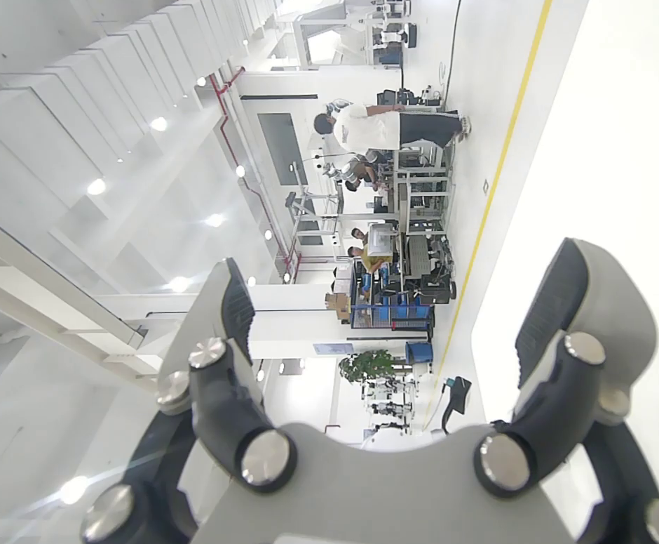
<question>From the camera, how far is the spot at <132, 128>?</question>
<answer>About 3.799 meters</answer>
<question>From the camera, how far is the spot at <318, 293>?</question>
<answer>About 6.266 meters</answer>
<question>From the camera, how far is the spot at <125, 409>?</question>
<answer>About 5.409 meters</answer>
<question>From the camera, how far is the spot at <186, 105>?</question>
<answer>About 5.303 meters</answer>
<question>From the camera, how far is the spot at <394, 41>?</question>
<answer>About 5.604 meters</answer>
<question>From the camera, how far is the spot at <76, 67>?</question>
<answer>About 3.249 meters</answer>
